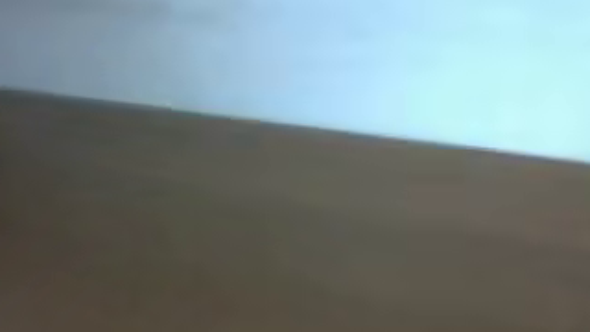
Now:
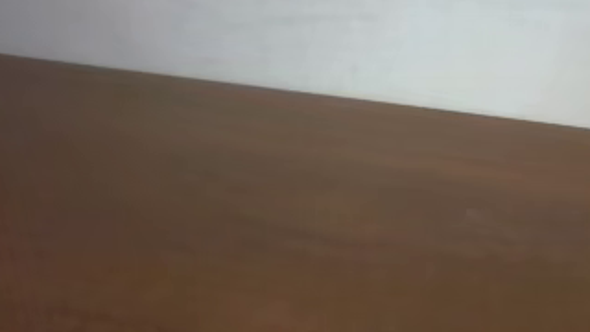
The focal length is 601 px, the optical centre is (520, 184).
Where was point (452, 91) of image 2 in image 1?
[499, 130]
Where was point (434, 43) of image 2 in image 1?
[480, 83]
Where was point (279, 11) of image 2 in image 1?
[327, 53]
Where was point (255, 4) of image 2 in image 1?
[304, 46]
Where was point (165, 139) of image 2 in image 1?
[219, 188]
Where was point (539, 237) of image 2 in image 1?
[588, 302]
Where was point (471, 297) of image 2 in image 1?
out of view
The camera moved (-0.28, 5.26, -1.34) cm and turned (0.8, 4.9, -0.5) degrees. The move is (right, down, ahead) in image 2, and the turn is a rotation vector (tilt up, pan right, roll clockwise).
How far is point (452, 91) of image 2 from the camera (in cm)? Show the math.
Same point in image 1: (499, 130)
Lens distortion: small
With the camera's turn undone = (499, 130) rotated by (-0.8, -4.9, 0.5) degrees = (448, 138)
Parallax in y = 138 - 91 = 47 px
Pixels from centre = 138 - 184 = -46 px
Depth = (focal length * move down - pixels from centre * move ahead) / parallax = (601 * 5.26 - (-46) * (-1.34)) / 47 = (3161.26 - 61.64) / 47 = 3099.62 / 47 = 65.9 cm
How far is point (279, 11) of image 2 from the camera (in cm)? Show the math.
Same point in image 1: (327, 53)
Lens distortion: small
With the camera's turn undone = (327, 53) rotated by (-0.8, -4.9, 0.5) degrees = (270, 56)
Parallax in y = 56 - 11 = 45 px
Pixels from centre = 56 - 184 = -128 px
Depth = (focal length * move down - pixels from centre * move ahead) / parallax = (601 * 5.26 - (-128) * (-1.34)) / 45 = (3161.26 - 171.52) / 45 = 2989.74 / 45 = 66.4 cm
